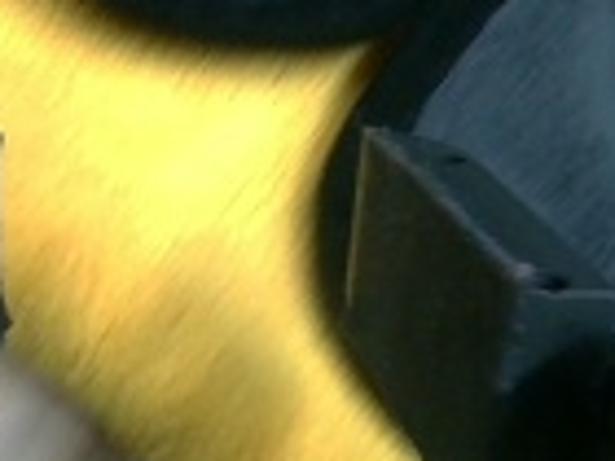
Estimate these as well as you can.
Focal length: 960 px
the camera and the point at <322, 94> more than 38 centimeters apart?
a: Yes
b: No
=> b
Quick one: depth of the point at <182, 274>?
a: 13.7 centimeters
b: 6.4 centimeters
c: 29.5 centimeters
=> a
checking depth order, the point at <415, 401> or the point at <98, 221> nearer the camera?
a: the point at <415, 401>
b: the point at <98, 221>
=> a
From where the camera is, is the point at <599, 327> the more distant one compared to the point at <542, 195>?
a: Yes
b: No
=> b
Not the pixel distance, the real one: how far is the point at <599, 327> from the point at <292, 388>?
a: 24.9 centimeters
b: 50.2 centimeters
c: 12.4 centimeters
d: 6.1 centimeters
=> d
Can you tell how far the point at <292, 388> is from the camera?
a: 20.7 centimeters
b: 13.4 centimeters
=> b
